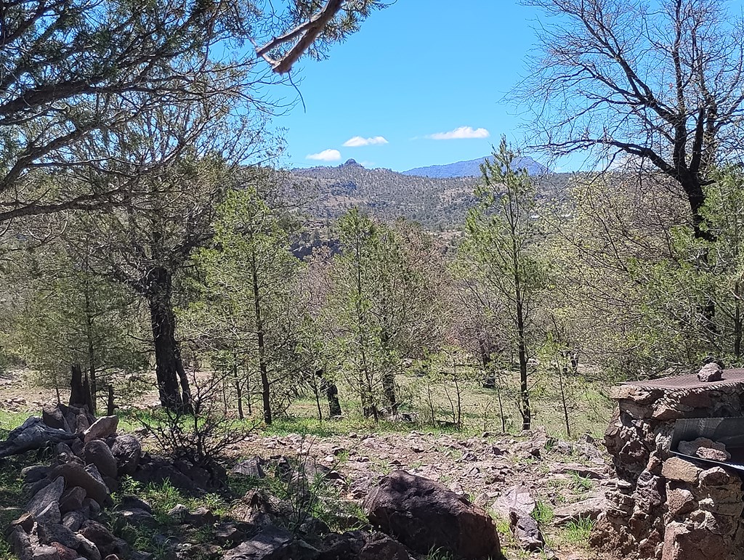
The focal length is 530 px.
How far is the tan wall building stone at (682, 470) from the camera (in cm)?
463.7
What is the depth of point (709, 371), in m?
5.277
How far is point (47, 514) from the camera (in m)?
3.858
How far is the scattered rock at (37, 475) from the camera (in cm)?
494.9
